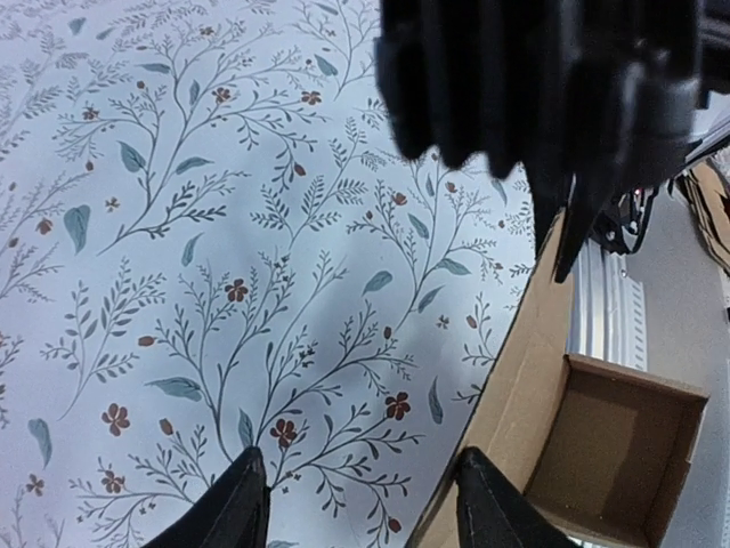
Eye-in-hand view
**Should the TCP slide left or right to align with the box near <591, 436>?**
right

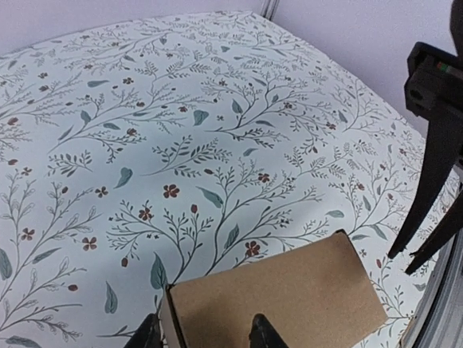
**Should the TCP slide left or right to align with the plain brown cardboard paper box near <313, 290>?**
right

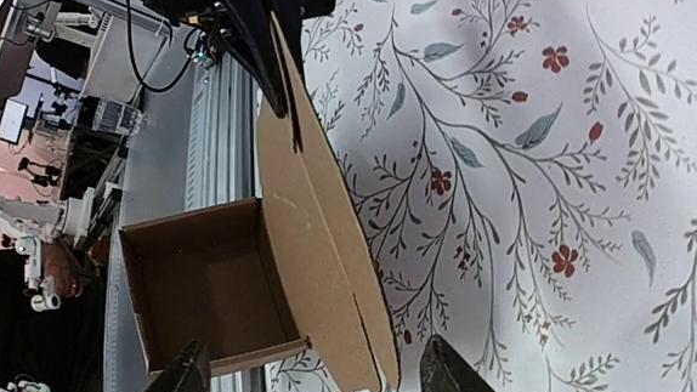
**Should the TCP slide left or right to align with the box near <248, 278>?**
left

